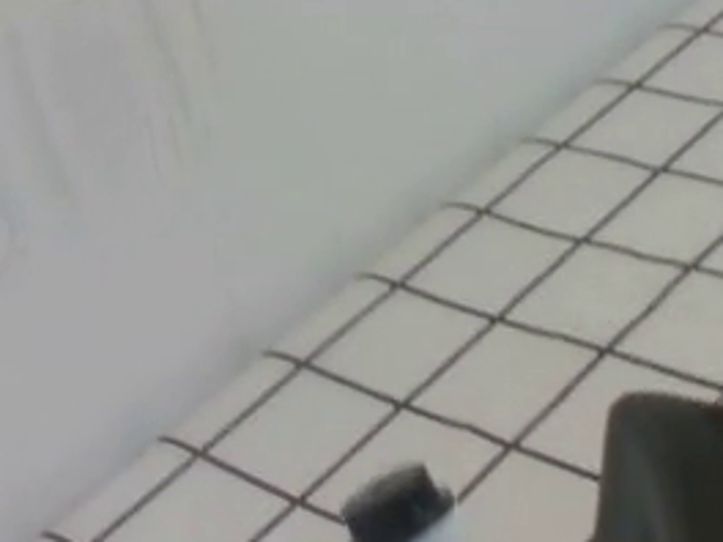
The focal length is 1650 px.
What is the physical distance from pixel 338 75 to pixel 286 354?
97mm

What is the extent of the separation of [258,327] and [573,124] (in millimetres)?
165

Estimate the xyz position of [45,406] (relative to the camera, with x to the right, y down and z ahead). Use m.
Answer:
(-0.096, 0.042, 0.502)

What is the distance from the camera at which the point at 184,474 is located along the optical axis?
524mm

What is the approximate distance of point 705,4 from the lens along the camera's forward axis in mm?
718

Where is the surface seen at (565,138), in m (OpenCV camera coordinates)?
(0.078, -0.051, 0.644)

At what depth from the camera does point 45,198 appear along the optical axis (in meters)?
0.481

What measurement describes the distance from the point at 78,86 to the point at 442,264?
0.166m

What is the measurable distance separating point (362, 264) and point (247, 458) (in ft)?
0.333

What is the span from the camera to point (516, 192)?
0.618 meters

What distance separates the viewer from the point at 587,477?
0.483 metres

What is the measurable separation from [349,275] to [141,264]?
0.330ft

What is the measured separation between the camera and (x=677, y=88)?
0.660 meters

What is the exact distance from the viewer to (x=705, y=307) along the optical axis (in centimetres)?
53.7

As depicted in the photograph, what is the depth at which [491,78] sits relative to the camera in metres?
0.624

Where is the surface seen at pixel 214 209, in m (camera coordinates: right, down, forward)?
(-0.047, -0.020, 0.534)

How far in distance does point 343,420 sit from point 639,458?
0.425 metres

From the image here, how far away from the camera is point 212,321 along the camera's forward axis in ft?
1.794

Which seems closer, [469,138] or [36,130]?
[36,130]
